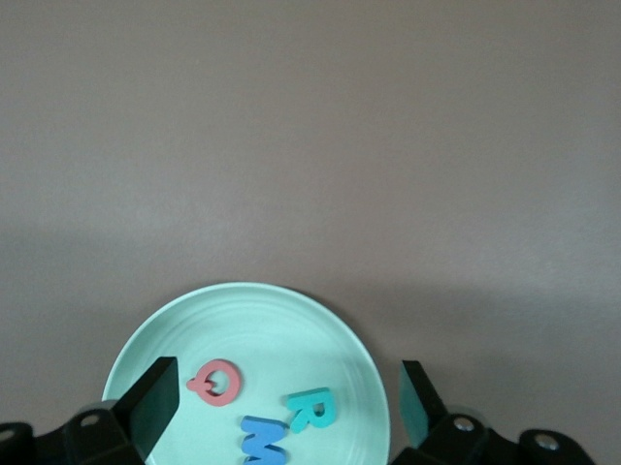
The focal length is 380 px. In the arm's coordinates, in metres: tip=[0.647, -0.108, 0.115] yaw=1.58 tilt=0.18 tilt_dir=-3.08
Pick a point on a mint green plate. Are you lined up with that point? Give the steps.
Mint green plate: pixel (289, 346)
Going straight down, the gripper lands at: (302, 335)
Offset right in the picture ≈ -0.009 m
Offset up in the picture ≈ -0.009 m
Picture right, in the arm's axes = (cos(yaw), sin(yaw)) = (cos(1.58), sin(1.58)) = (-0.009, 1.000)
Picture up, in the arm's axes = (-sin(yaw), cos(yaw)) = (-1.000, -0.009)
Move = offset right * picture right + offset up * picture up = -0.009 * (-0.009, 1.000) + (-0.009) * (-1.000, -0.009) = (0.009, -0.009) m
Target = tip + move = (0.647, -0.108) + (0.009, -0.009) = (0.656, -0.117) m
Length of the move = sqrt(0.009^2 + (-0.009)^2) = 0.013 m
Lined up (within 0.02 m)? 0.013 < 0.02, so yes
